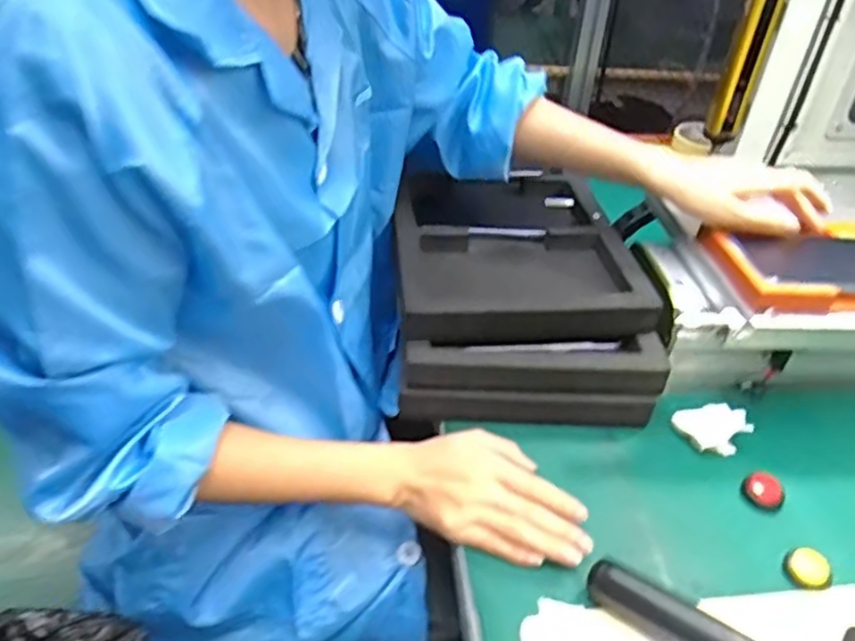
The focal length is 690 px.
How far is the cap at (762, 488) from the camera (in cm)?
55.4
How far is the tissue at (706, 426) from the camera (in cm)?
59.5
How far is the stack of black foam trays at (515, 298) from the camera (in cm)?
67.2
